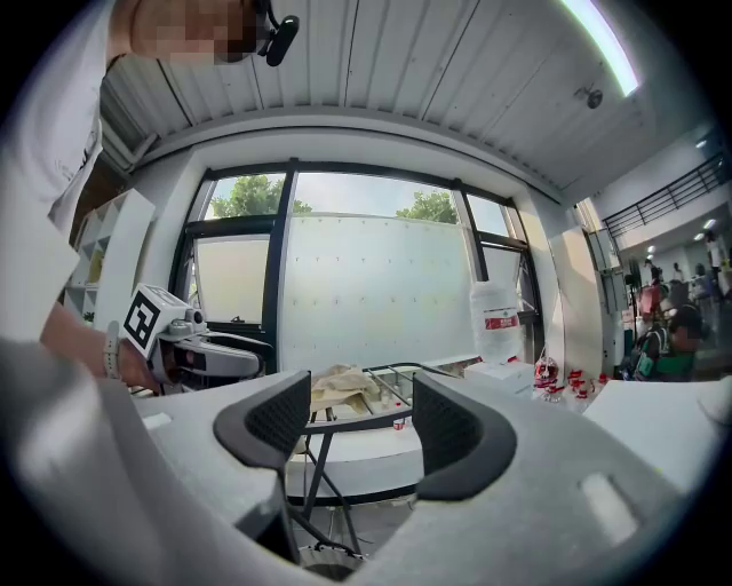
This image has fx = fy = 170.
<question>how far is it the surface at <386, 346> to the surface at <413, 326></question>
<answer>approx. 0.25 m</answer>
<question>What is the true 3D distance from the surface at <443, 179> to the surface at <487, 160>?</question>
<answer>approx. 0.53 m</answer>
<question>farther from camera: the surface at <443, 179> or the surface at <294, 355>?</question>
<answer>the surface at <443, 179></answer>
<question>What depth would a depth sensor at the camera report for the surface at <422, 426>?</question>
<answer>approx. 0.08 m</answer>
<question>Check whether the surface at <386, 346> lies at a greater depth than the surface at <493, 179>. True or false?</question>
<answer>false</answer>
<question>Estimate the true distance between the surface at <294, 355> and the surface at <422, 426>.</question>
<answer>approx. 1.19 m</answer>
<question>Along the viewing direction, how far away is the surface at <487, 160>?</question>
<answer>approx. 1.31 m</answer>
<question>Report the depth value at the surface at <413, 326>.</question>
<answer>approx. 1.25 m</answer>
